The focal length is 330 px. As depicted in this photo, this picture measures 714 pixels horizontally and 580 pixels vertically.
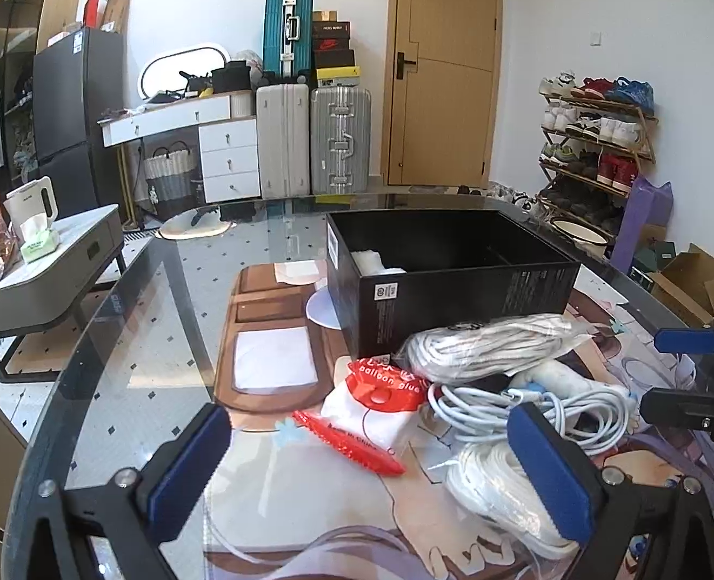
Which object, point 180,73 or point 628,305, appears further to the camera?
point 180,73

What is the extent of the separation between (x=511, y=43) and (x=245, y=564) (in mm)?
2944

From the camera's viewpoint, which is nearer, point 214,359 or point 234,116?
point 214,359

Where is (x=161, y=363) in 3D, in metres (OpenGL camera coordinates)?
(-0.154, -0.055, -0.223)

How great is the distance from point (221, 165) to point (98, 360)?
1808 millimetres

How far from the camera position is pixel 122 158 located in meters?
1.676

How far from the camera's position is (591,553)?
3.4cm

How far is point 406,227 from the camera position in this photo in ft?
0.971

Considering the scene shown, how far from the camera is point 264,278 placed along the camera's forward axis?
0.330 meters

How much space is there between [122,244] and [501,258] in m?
1.310

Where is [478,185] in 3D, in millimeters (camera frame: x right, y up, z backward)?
(1021, 903, -2606)

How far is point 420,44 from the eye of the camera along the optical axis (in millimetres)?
1918

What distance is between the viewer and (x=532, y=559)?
10.2cm

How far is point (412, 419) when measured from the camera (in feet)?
0.535

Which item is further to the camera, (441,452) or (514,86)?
(514,86)

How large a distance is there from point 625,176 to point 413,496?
1.647 m

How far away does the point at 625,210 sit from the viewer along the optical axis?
3.909ft

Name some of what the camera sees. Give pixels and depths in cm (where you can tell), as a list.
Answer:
- grey side table (43,274)
- black open box (448,279): 19.2 cm
- bagged white cord coil (502,485)
- red-and-white packet (373,409): 16.6 cm
- coiled white cable (559,412)
- shoe rack (594,150): 133.6 cm
